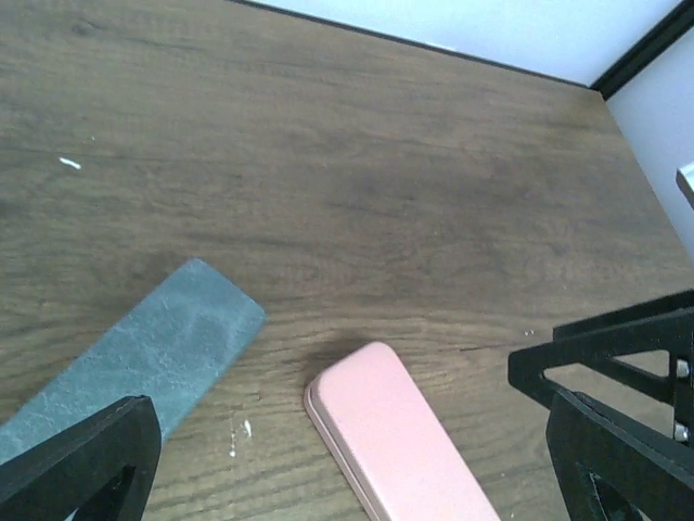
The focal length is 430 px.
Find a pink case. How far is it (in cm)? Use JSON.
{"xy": [406, 471], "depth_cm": 27.2}
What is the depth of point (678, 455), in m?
0.064
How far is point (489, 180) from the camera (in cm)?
49.0
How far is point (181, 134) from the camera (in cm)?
36.2
